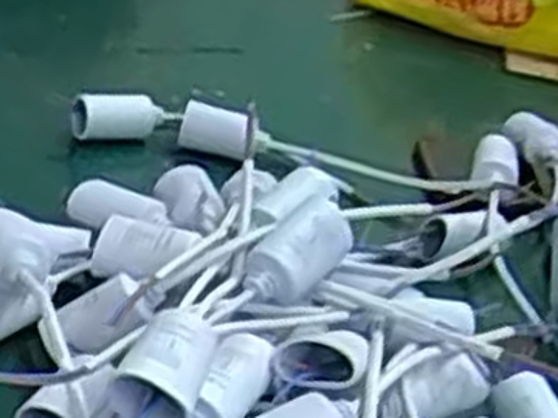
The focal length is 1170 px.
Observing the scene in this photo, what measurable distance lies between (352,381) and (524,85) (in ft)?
1.618

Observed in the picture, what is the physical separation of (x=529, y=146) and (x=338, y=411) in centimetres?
32.2

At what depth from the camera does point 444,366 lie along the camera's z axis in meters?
0.473

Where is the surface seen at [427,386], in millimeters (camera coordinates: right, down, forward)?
(59, 71, 470)

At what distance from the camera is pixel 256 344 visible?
444mm

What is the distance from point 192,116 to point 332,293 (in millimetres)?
231

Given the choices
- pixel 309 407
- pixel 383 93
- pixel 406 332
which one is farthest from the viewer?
pixel 383 93

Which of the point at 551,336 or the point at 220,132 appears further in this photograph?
the point at 220,132

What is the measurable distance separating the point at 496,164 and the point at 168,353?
335 mm

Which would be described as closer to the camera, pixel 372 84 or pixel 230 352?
pixel 230 352

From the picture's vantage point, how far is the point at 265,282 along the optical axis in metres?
0.469

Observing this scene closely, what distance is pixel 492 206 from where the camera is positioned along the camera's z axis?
645 mm

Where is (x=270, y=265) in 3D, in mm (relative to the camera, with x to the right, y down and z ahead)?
(-3, 23, 469)

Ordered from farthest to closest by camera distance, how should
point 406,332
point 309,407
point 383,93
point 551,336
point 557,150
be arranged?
point 383,93
point 557,150
point 551,336
point 406,332
point 309,407

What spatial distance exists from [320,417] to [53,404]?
3.85 inches

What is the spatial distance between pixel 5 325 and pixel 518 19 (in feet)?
1.776

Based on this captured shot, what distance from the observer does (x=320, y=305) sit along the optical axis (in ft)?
1.592

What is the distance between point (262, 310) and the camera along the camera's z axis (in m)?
0.472

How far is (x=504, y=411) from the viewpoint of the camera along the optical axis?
1.579 feet

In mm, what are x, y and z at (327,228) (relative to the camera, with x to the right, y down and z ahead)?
(20, 8, 487)

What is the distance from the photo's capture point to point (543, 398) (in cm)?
47.3

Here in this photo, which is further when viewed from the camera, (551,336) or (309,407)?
(551,336)

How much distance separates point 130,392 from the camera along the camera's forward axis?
39.5cm
